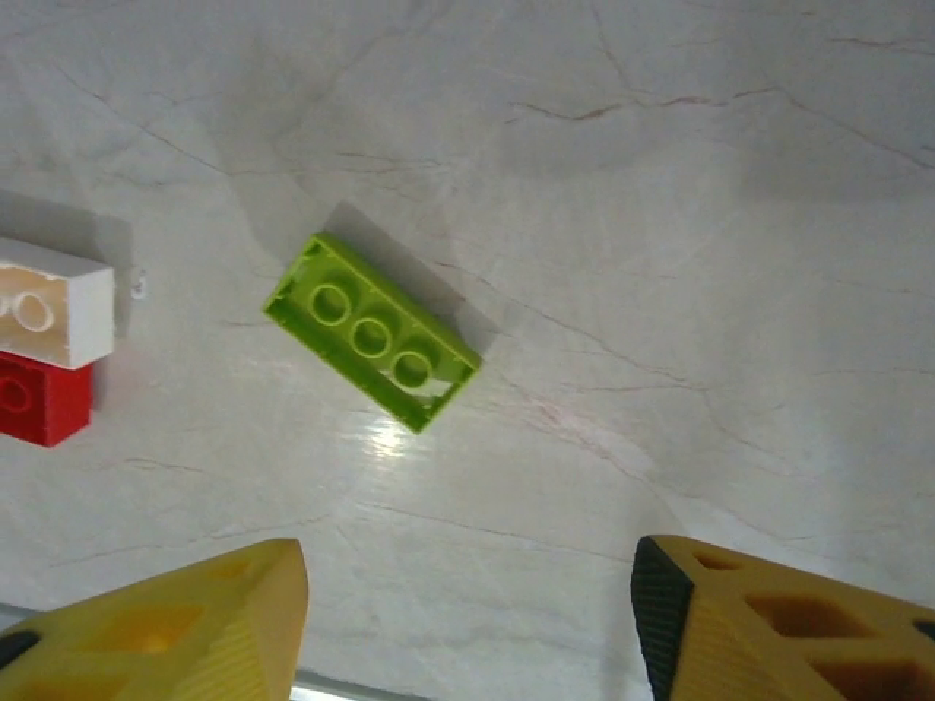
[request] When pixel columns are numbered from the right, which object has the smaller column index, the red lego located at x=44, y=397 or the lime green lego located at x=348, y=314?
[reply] the lime green lego
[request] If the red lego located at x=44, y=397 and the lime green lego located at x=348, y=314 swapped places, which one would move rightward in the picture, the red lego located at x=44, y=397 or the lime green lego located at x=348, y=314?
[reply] the red lego
